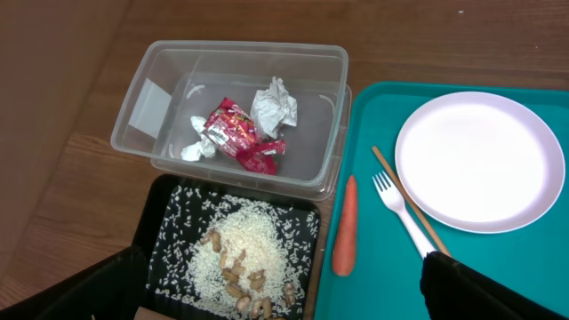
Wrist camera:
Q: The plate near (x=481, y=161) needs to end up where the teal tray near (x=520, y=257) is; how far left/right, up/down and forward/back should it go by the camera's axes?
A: Right by 20 mm, down by 112 mm, back by 39 mm
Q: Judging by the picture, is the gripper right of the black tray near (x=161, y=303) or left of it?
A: Right
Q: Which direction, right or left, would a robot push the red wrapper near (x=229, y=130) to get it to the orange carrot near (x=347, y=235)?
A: Right
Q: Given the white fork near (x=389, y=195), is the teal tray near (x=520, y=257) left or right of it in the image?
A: Right
